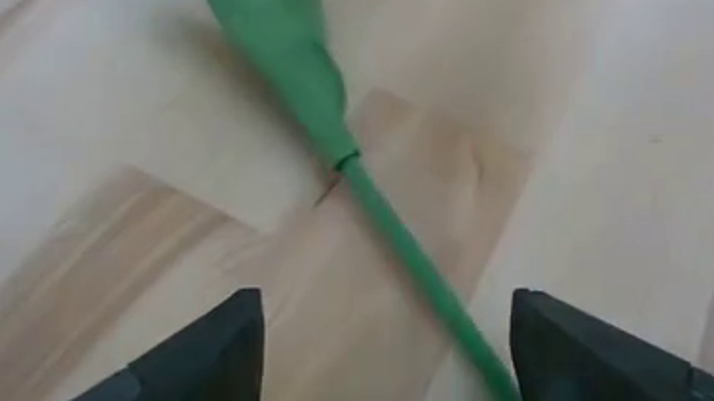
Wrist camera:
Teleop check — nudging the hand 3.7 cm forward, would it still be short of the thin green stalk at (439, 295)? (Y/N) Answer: N.
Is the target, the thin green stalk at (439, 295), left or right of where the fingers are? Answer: Right.
